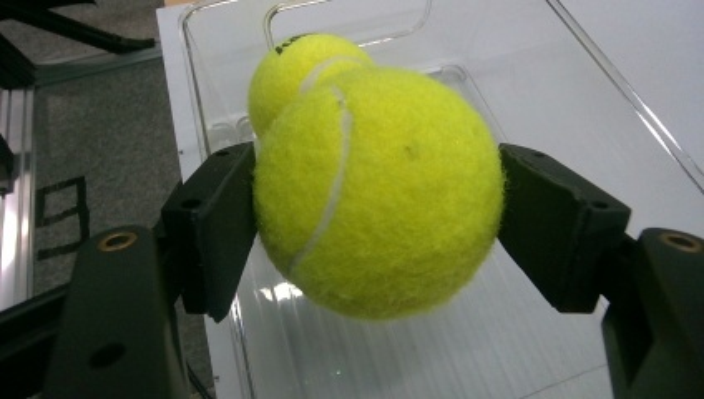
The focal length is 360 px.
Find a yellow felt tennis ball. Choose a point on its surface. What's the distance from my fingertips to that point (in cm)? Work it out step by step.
Where the fingertips would meet: at (367, 184), depth ≈ 10.8 cm
Yellow felt tennis ball: at (379, 175), depth ≈ 6.3 cm
Ahead = object depth - fingertip depth = 6.3 - 10.8 = -4.5 cm
Right of the fingertips ≈ 0.0 cm
Down from the fingertips ≈ 0.0 cm
Straight-line distance = √(ahead² + right² + down²) = √((-4.5)² + 0.0² + 0.0²) = 4.5 cm
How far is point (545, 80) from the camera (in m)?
0.232
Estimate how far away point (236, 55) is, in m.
0.238
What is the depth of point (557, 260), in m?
0.080
